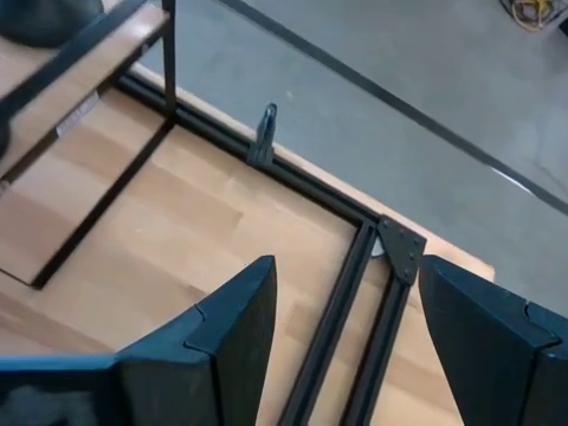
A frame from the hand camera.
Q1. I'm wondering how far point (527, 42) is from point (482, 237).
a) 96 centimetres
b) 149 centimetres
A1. b

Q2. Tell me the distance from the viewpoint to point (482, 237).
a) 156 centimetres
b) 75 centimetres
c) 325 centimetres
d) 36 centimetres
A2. a

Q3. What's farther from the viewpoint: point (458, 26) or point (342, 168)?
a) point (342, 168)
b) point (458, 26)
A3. b

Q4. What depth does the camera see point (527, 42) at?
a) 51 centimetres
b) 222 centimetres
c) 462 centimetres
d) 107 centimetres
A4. b

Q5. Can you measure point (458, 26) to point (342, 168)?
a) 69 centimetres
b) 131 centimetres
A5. b

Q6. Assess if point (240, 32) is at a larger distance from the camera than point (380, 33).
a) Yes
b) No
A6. b

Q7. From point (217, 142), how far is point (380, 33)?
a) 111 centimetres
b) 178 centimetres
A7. b

